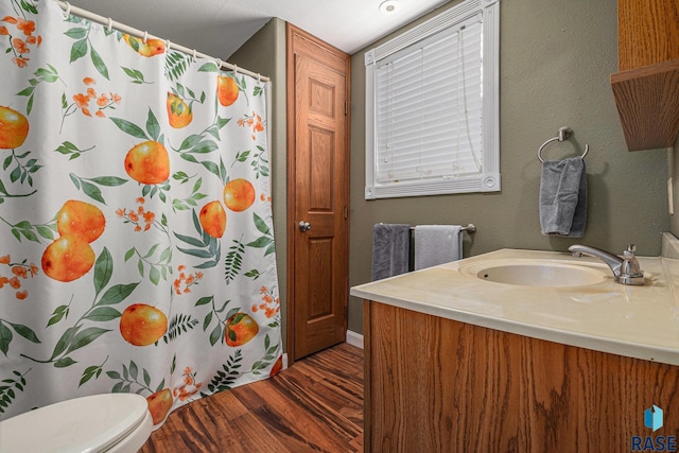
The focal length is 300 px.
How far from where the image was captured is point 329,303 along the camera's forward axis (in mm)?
2143

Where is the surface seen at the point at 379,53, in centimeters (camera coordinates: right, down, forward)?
(27, -117, 202)

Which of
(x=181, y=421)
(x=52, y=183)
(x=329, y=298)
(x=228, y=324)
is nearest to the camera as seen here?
(x=52, y=183)

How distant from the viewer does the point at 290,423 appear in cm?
136

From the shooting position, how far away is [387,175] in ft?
6.59

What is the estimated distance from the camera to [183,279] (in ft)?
4.86

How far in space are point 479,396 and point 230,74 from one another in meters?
1.83

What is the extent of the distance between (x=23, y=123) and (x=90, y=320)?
783mm

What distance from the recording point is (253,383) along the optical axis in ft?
5.59

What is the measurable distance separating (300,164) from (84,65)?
43.5 inches

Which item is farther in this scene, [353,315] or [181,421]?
[353,315]

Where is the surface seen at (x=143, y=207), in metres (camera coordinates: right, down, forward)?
(-0.87, -0.08, 1.33)

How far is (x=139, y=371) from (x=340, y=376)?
3.37ft

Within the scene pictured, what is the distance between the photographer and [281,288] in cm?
188

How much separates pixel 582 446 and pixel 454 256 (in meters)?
1.15

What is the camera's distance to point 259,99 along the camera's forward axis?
177cm

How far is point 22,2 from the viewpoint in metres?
1.10

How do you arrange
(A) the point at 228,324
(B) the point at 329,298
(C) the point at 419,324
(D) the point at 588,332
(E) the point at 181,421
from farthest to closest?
1. (B) the point at 329,298
2. (A) the point at 228,324
3. (E) the point at 181,421
4. (C) the point at 419,324
5. (D) the point at 588,332

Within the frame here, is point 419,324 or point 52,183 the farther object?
point 52,183

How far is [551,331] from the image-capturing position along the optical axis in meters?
0.47

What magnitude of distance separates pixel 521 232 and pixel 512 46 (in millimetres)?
923

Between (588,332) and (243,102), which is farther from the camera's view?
(243,102)

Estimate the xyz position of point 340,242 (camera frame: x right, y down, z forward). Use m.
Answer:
(0.00, 0.12, 2.21)
